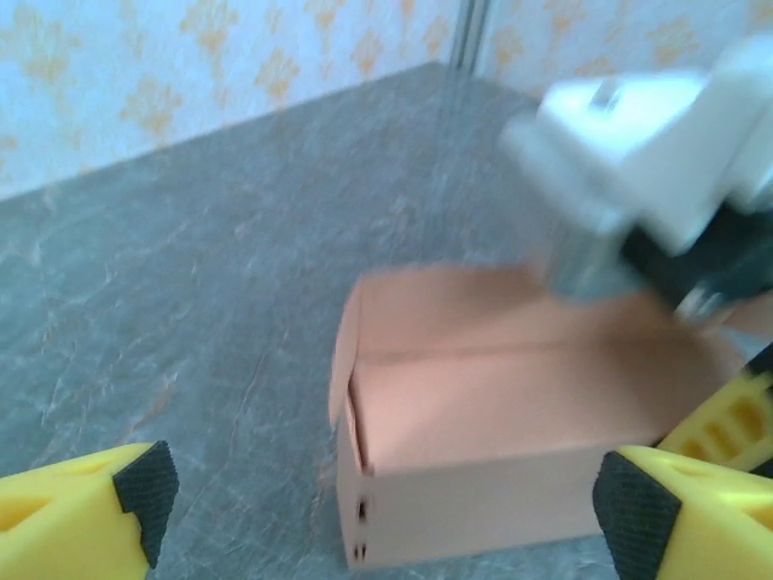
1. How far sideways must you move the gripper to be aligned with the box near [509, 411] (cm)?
4.0 cm to the right
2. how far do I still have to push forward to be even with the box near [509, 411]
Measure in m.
0.053 m
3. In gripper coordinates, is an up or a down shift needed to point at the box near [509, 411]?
down
